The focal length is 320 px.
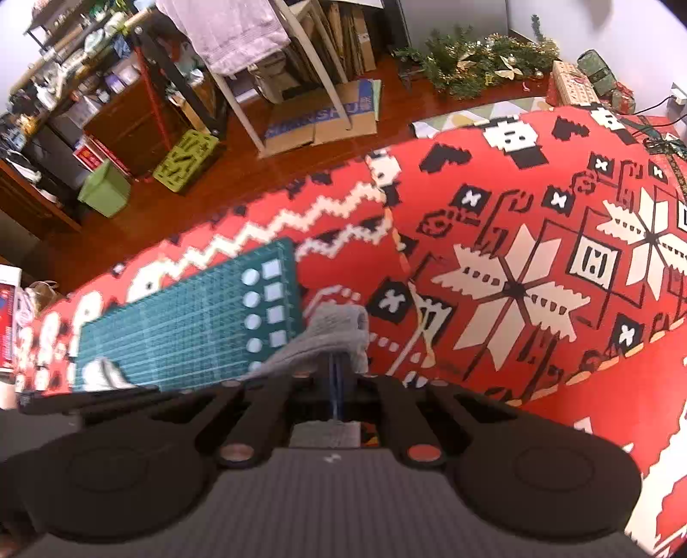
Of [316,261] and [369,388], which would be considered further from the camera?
[316,261]

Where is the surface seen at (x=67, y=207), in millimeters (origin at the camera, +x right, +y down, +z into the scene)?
(-1809, -505, 1592)

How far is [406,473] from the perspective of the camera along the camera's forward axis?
0.049m

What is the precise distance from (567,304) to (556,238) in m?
0.047

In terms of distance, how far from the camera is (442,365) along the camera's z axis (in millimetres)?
169

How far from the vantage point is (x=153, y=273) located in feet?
0.958

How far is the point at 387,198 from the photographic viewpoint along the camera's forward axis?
0.234m

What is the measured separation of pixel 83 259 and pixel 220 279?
1.762 metres

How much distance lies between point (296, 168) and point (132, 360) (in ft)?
3.122

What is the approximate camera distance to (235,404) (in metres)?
0.081

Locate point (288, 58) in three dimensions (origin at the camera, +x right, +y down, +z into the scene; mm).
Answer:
(-185, -958, 1131)

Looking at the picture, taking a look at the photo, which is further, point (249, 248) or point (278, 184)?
point (278, 184)

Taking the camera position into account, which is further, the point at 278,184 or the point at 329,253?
the point at 278,184

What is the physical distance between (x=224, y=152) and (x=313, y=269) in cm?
127.8

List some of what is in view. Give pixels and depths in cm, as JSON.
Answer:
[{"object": "green cutting mat", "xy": [184, 330], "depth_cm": 24.2}]

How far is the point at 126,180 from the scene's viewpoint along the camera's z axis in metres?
1.514

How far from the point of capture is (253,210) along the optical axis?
27.7 centimetres

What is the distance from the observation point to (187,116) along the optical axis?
4.303ft
